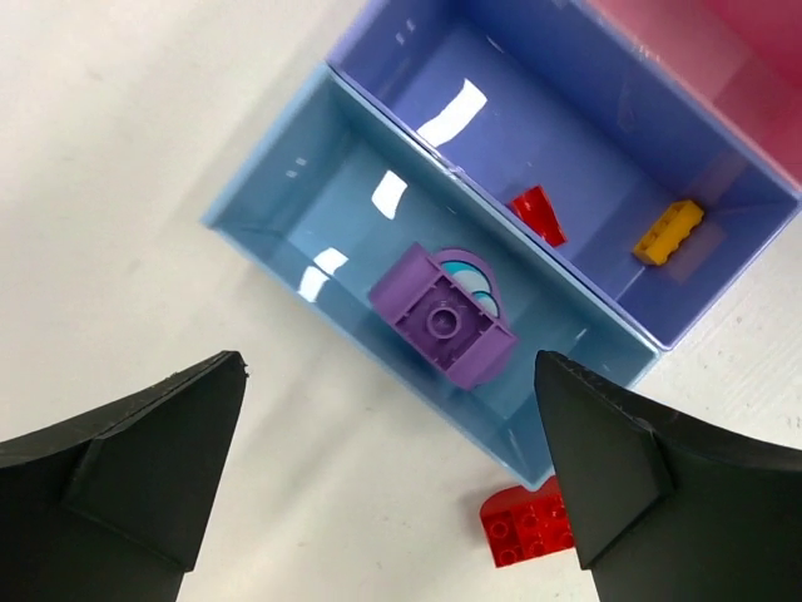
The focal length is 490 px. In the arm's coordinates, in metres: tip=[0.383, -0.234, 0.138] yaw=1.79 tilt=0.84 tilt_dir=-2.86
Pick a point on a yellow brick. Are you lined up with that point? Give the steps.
Yellow brick: at (683, 216)
Spot straight below the gripper: (398, 340)
Gap right in the picture ≈ 0.131 m
Gap up in the picture ≈ 0.054 m
Picture right, in the arm's axes = (cos(yaw), sin(yaw)) = (cos(1.79), sin(1.79)) = (-0.217, 0.976)
Picture up, in the arm's axes = (-sin(yaw), cos(yaw)) = (-0.976, -0.217)
Move = gap right * picture right + gap up * picture up = 0.131 * (-0.217, 0.976) + 0.054 * (-0.976, -0.217) = (-0.081, 0.116) m
New position = tip + move = (0.383, -0.234) + (-0.081, 0.116) = (0.302, -0.118) m
Length of the move = sqrt((-0.081)^2 + 0.116^2) = 0.141 m
Lined up (within 0.02 m)? 0.141 >= 0.02, so no
